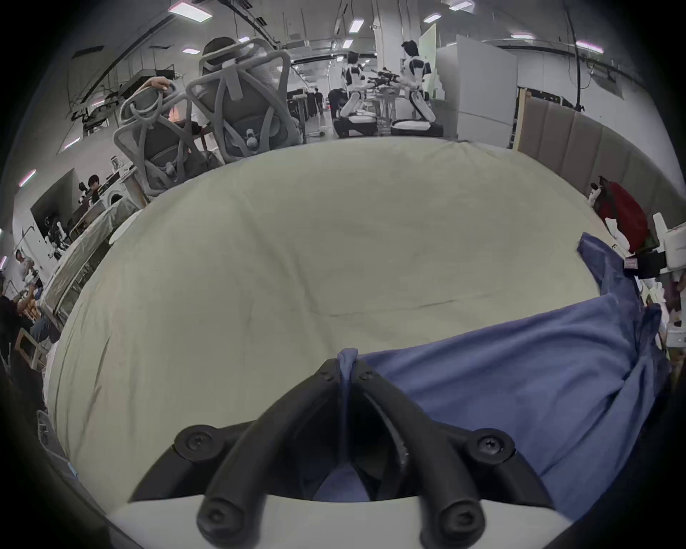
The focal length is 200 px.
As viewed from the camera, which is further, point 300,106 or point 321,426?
point 300,106

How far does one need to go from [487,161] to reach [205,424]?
88.1 cm

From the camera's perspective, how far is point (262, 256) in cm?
25.6

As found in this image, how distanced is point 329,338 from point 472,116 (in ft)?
10.945

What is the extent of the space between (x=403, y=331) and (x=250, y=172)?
64.0 centimetres

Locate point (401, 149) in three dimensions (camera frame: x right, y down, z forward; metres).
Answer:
(0.191, -0.415, 0.570)

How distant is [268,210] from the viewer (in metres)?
0.343

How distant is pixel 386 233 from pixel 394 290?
0.309 feet

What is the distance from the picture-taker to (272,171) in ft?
1.700

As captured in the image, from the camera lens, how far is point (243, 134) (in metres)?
0.804

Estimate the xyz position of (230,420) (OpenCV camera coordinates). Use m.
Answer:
(-0.096, 0.123, 0.125)

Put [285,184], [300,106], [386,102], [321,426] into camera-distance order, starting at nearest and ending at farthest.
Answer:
[321,426] < [285,184] < [300,106] < [386,102]

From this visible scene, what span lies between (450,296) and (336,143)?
73.7 cm

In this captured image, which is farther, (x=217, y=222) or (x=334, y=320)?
(x=217, y=222)

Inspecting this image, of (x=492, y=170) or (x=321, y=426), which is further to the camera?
(x=492, y=170)

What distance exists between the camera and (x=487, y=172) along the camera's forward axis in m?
0.428

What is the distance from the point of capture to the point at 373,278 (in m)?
0.214

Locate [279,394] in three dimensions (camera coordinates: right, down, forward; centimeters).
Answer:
(-5.2, 9.7, 14.2)

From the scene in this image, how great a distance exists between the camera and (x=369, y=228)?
0.274 meters

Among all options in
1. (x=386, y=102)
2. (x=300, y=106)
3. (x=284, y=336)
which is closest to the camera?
(x=284, y=336)

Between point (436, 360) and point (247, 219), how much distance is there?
35.5cm

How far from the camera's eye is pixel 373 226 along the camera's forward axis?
278 mm

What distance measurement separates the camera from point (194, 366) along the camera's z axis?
0.157 metres
